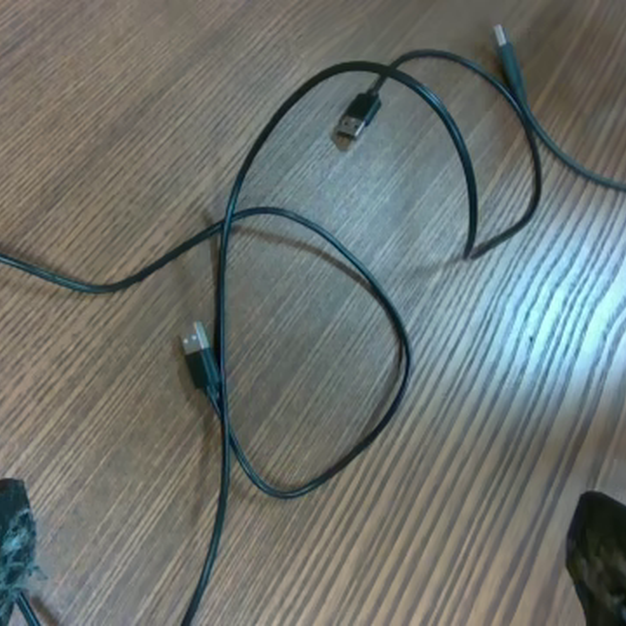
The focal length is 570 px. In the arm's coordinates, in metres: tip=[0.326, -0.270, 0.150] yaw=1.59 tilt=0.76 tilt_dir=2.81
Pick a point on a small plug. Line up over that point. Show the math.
Small plug: pixel (364, 106)
Going straight down, the gripper lands at: (190, 477)
Gap right in the picture: about 0.085 m
Gap up in the picture: about 0.199 m
Picture right, in the arm's axes = (cos(yaw), sin(yaw)) = (cos(1.59), sin(1.59)) = (-0.019, 1.000)
Picture up, in the arm's axes = (-sin(yaw), cos(yaw)) = (-1.000, -0.019)
Move = gap right * picture right + gap up * picture up = 0.085 * (-0.019, 1.000) + 0.199 * (-1.000, -0.019) = (-0.201, 0.081) m
Target = tip + move = (0.326, -0.270) + (-0.201, 0.081) = (0.125, -0.189) m
Length of the move = sqrt((-0.201)^2 + 0.081^2) = 0.217 m
Lined up before moving (within 0.02 m)? 0.217 >= 0.02, so no
